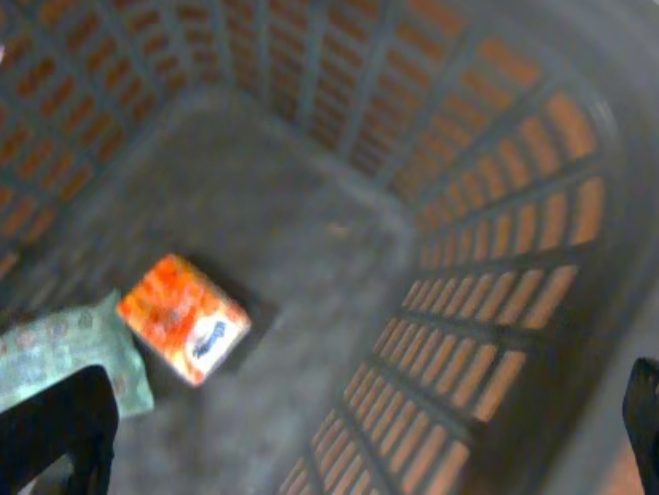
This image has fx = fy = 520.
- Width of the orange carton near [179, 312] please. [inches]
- 2.9 in.
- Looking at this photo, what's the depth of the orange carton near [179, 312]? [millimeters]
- 336 mm.
